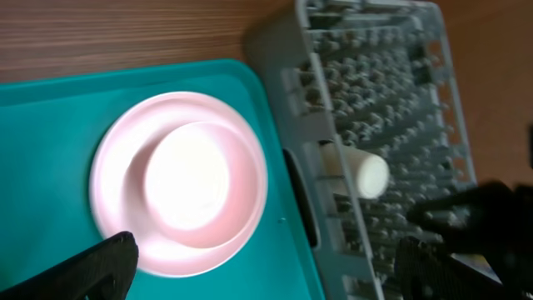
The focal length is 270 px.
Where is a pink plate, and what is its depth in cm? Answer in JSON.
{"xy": [187, 244], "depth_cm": 26.2}
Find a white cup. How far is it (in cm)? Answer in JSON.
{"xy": [369, 167], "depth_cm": 33.5}
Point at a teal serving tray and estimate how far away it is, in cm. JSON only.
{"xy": [60, 112], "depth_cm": 22.9}
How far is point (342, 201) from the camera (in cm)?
34.0
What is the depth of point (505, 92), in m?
0.70
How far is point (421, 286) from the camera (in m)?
0.08
